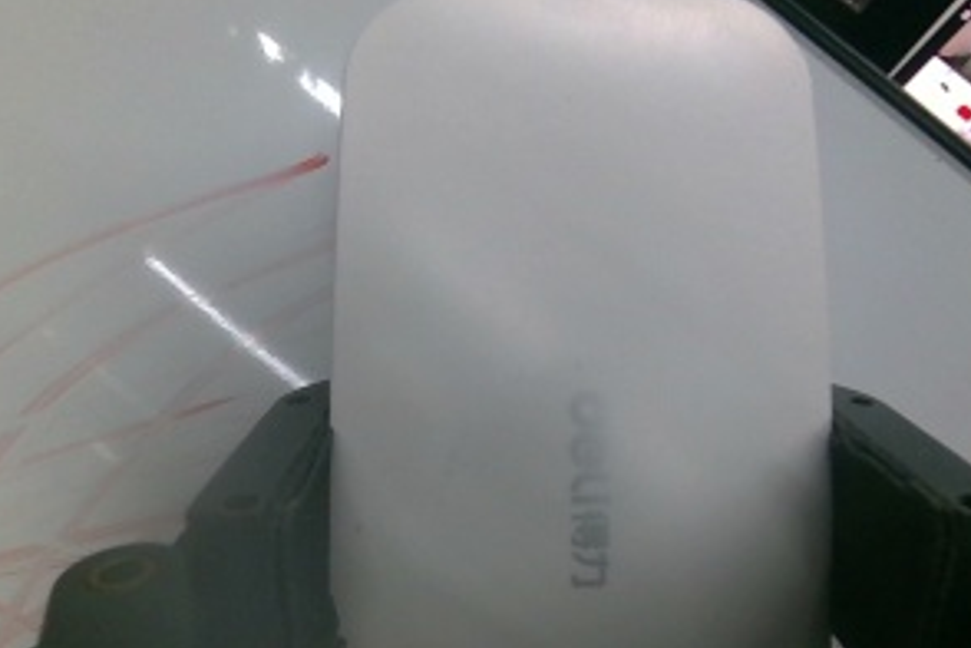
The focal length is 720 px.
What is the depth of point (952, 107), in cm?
133.3
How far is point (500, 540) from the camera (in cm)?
8.2
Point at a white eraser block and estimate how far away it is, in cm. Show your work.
Location: (579, 378)
Edge pixels: (335, 383), (827, 383)
Apparent size = 827 − 335 = 492 px
Actual size ≈ 5.9 cm
Distance from the camera = focal length × actual size / apparent size = 720 × 5.9 / 492 = 8.6 cm
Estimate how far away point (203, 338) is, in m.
0.116
